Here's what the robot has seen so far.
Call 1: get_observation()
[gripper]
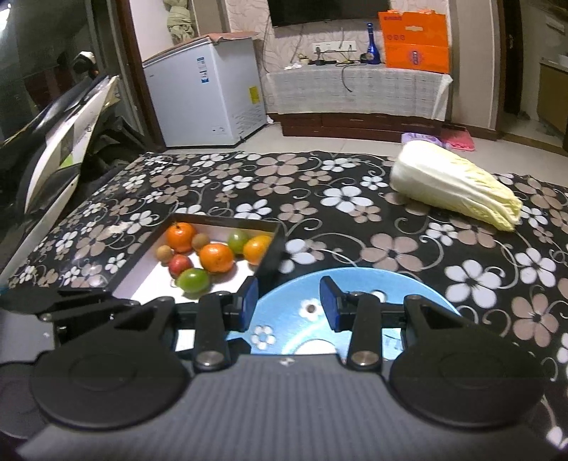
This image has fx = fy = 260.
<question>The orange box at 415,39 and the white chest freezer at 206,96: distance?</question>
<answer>Just about 1.483 meters.</answer>
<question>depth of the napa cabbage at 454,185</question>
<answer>Depth: 0.295 meters.</answer>
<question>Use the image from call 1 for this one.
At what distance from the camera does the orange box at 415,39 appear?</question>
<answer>The camera is 1.151 meters from the orange box at 415,39.</answer>
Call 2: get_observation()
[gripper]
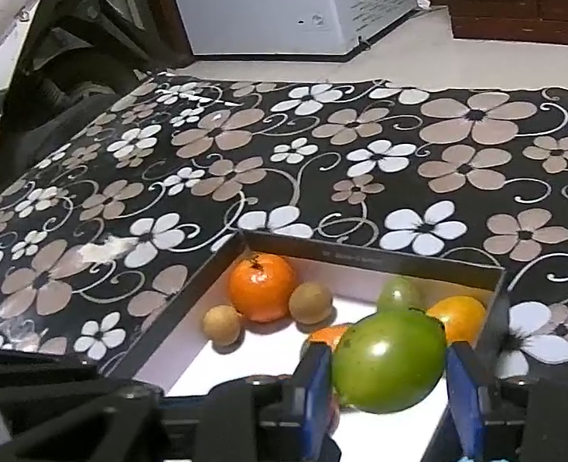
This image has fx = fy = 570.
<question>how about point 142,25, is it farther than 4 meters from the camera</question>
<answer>nope</answer>
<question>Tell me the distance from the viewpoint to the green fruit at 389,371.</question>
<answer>Its depth is about 0.137 meters.</answer>
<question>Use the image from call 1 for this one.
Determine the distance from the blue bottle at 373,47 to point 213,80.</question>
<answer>About 1.158 meters, straight-line.</answer>
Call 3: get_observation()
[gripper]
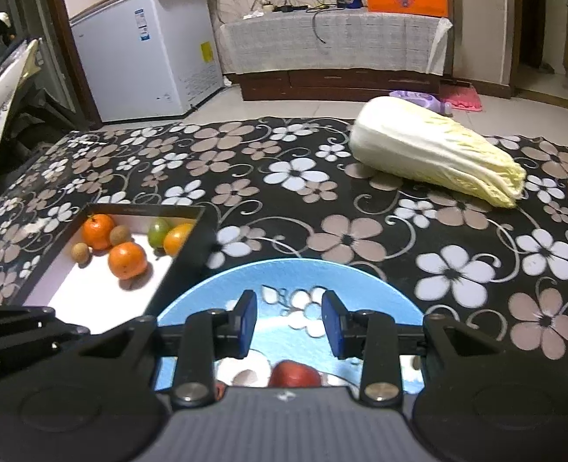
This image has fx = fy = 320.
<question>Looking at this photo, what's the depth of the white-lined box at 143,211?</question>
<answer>The depth is 0.324 meters.</answer>
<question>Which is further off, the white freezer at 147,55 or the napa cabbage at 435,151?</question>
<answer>The white freezer, I'd say.</answer>
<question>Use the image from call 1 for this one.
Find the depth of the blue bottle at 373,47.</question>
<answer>Approximately 1.497 meters.</answer>
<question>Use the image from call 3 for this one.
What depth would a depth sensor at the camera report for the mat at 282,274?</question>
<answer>Roughly 0.247 meters from the viewpoint.</answer>
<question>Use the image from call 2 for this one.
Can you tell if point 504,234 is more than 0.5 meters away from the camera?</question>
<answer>nope</answer>
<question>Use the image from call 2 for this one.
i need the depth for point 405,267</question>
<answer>The depth is 0.306 meters.</answer>
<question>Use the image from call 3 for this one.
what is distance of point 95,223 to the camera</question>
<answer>It's roughly 0.323 meters from the lens.</answer>
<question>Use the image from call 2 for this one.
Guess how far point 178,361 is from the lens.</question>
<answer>Maybe 0.338 meters.</answer>
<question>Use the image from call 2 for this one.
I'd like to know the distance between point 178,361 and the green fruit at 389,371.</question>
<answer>Approximately 0.225 meters.</answer>
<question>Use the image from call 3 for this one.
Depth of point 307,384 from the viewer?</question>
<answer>Depth: 0.175 meters.</answer>
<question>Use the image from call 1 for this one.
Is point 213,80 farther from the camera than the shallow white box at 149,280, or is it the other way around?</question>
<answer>The more distant is point 213,80.</answer>
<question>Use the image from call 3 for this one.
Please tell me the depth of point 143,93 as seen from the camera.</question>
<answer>That's 1.793 meters.</answer>
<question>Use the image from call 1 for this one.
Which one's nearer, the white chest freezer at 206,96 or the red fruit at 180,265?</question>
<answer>The red fruit sits closer.</answer>
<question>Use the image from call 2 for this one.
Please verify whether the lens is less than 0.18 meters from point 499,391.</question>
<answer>yep</answer>
